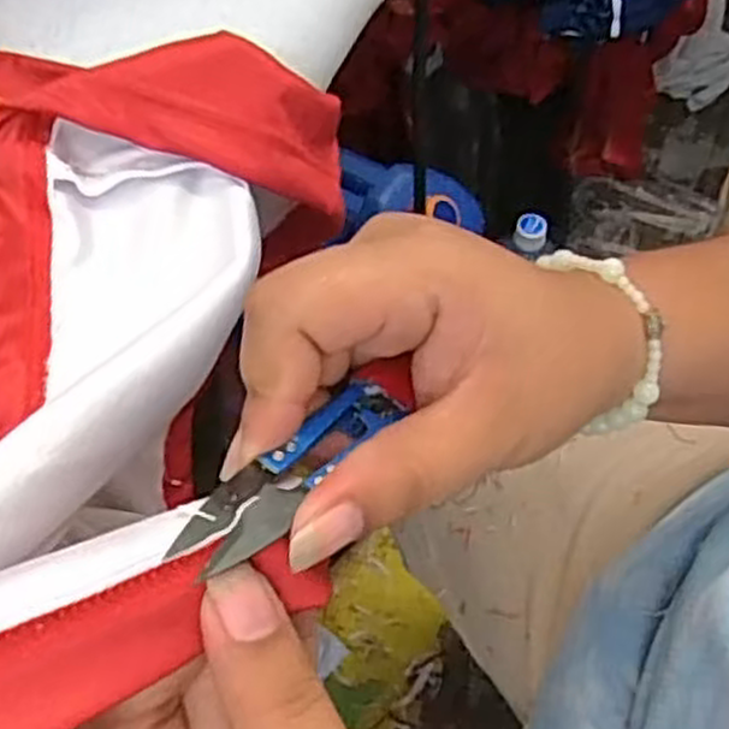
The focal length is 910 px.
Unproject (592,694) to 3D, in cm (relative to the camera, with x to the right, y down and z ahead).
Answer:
(9.7, 14.0, 37.8)

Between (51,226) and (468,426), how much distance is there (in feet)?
0.65

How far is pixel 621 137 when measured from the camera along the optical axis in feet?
3.24

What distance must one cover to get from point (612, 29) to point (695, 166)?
55.8 cm

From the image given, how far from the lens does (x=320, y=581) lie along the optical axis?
0.21 metres

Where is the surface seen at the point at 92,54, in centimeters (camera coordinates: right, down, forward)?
(-11.9, -13.7, 41.2)

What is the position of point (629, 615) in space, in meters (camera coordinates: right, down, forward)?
(0.118, 0.111, 0.396)

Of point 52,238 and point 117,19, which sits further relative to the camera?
point 117,19

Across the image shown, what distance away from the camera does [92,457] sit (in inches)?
9.56

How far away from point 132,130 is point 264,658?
231 mm

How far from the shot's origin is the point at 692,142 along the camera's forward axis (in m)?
1.32

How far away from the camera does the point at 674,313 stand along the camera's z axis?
286 mm

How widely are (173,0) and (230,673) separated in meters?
0.34

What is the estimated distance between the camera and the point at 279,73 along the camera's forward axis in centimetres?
36.8

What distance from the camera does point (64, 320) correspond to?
32.5 cm

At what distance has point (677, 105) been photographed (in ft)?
4.40

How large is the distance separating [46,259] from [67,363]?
1.93 inches

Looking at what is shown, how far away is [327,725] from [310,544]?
3.8cm

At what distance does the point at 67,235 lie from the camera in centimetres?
34.6
